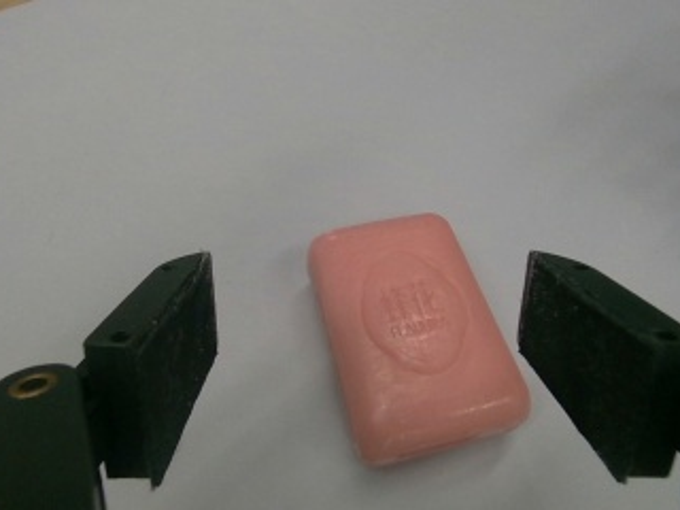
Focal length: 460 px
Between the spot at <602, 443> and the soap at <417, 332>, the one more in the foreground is the spot at <602, 443>.
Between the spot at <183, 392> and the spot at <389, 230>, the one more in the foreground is the spot at <183, 392>.
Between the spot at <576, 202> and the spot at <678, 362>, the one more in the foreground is the spot at <678, 362>.
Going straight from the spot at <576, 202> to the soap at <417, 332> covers 4.6 inches.
